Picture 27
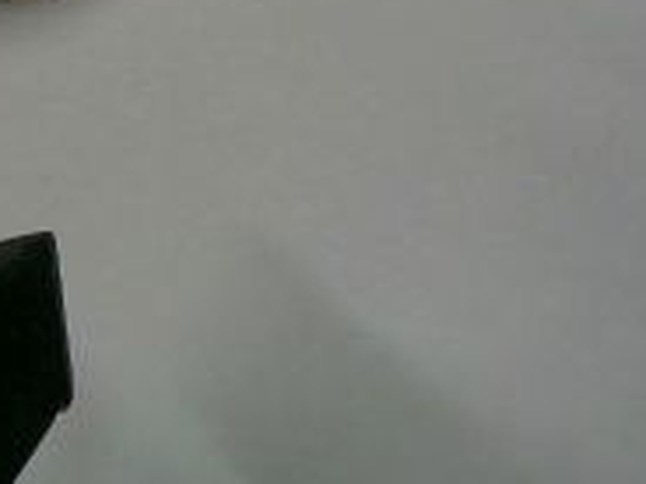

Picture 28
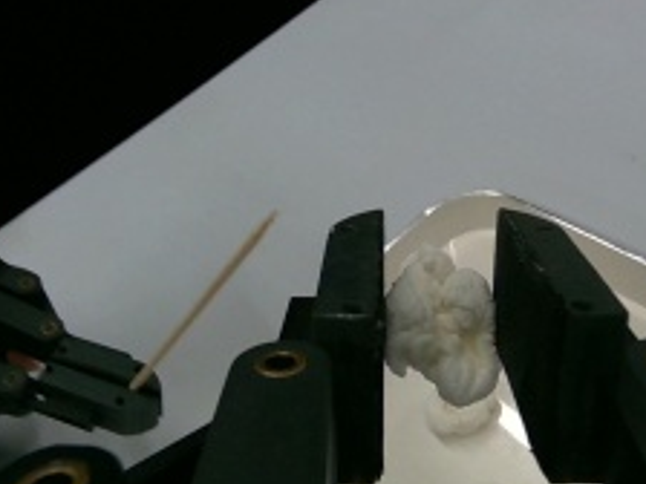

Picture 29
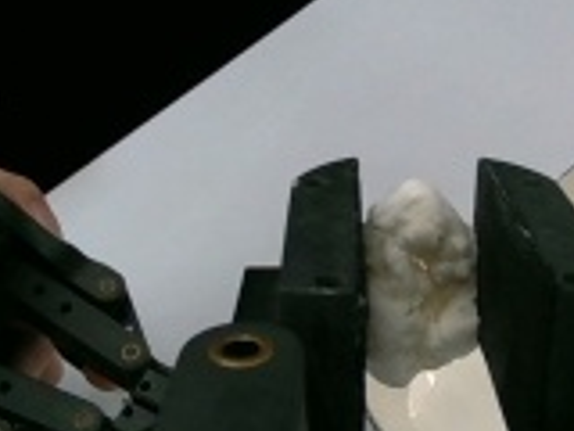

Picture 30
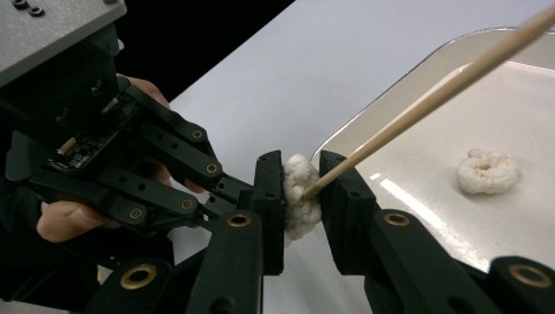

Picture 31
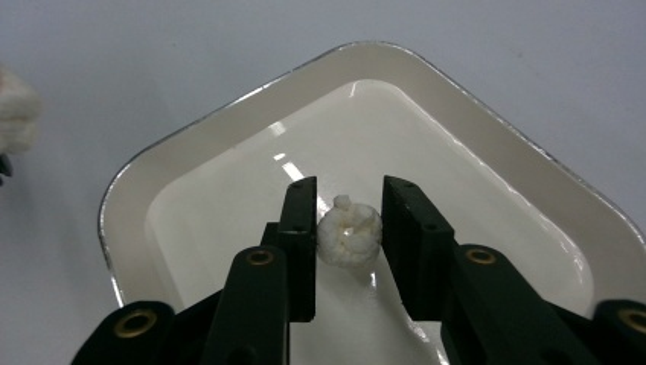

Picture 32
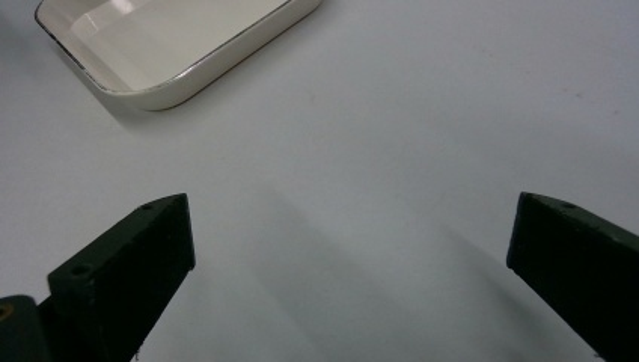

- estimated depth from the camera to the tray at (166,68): 18.3 centimeters
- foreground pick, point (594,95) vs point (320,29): Point (594,95)
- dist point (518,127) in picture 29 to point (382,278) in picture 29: 24.6 centimeters
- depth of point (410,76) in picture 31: 15.3 centimeters
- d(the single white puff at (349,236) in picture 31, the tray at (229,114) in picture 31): 8.6 centimeters
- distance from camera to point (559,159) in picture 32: 12.8 centimeters
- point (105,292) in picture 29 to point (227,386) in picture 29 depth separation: 16.1 centimeters
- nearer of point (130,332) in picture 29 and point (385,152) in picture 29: Point (130,332) in picture 29
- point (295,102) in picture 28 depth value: 45.6 centimeters
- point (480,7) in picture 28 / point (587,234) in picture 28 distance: 25.8 centimeters
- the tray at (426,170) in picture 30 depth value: 15.5 centimeters
